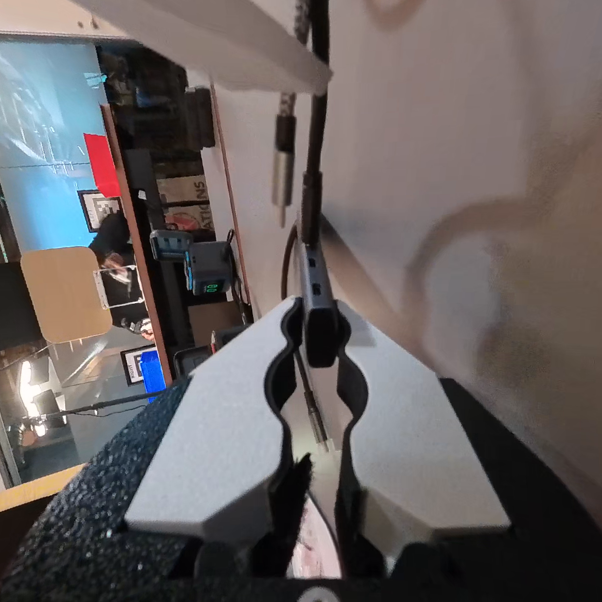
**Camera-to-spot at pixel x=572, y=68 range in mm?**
About 80 mm.

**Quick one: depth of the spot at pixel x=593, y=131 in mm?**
About 77 mm.

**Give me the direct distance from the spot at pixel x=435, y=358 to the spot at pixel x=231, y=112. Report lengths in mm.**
About 313 mm.

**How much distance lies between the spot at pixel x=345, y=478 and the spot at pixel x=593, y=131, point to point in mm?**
About 83 mm.

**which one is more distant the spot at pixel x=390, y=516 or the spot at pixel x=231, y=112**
The spot at pixel x=231, y=112.

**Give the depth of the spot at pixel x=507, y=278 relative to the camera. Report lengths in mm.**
About 101 mm.

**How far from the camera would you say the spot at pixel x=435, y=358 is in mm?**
About 134 mm.

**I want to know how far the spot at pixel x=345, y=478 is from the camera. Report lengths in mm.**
About 70 mm.

